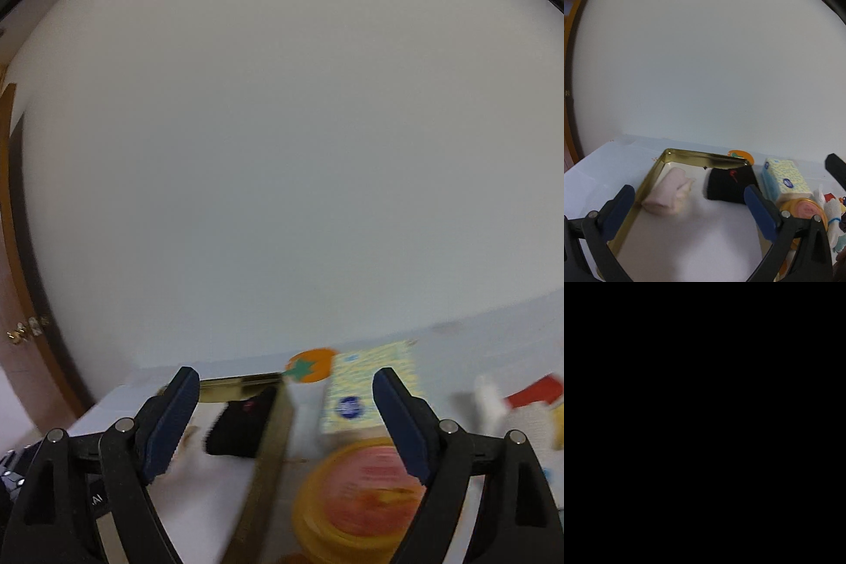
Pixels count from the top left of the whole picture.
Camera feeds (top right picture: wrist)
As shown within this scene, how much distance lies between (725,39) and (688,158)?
1.173 feet

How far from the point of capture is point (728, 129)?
1.396 ft

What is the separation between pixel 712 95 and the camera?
1.269 ft

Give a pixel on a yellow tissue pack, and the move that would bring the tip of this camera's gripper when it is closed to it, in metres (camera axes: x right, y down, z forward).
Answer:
(785, 180), offset (0.185, 0.035, 0.103)

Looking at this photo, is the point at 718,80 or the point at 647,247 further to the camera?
the point at 718,80

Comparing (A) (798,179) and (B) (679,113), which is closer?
(A) (798,179)

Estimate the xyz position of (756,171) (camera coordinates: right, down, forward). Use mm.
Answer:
(144, 81, 343)

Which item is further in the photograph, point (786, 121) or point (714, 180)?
point (786, 121)

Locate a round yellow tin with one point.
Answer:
(806,211)

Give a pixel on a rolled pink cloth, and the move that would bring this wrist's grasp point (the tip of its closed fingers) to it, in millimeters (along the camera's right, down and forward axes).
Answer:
(665, 192), offset (-48, 42, 71)

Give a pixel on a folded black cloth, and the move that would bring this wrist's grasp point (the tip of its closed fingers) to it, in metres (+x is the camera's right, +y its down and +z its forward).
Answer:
(728, 184), offset (0.062, 0.039, 0.115)

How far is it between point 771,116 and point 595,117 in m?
0.720

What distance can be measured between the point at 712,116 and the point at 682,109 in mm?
98

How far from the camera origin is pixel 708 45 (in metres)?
0.321

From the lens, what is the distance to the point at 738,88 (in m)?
0.367

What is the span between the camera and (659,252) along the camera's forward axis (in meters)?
0.121

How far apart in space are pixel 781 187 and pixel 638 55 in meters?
0.544

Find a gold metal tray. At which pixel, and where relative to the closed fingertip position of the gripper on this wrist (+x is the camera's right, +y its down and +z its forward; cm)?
(693, 155), offset (-1.1, -0.8, 17.8)

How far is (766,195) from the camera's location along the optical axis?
0.258 m

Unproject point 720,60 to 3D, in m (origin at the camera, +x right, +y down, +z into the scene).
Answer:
(0.051, -0.236, 0.339)

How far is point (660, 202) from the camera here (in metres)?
0.180

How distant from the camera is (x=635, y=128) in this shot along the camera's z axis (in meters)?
0.458
